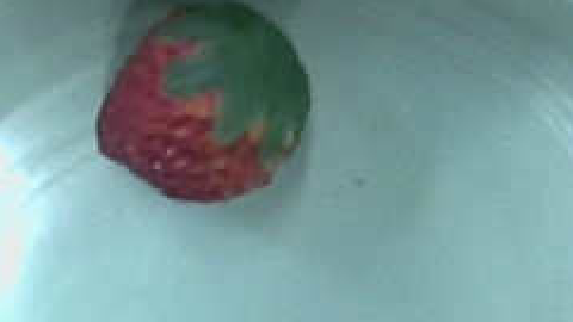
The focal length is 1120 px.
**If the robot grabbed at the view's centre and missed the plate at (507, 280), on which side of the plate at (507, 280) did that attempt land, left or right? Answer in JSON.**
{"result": "left"}

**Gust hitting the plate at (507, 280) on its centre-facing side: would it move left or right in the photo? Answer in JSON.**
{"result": "right"}

